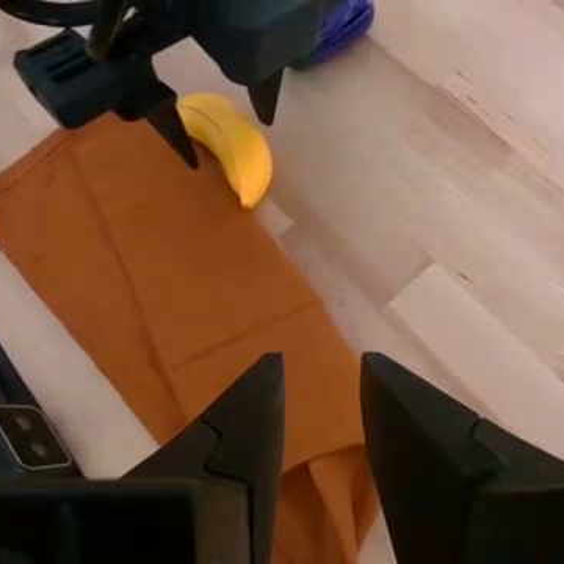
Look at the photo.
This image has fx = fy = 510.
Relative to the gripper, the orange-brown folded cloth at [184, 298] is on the left.
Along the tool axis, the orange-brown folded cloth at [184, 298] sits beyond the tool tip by 19.8 centimetres.
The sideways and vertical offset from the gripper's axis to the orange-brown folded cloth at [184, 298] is 7.3 centimetres to the left and 6.3 centimetres down.
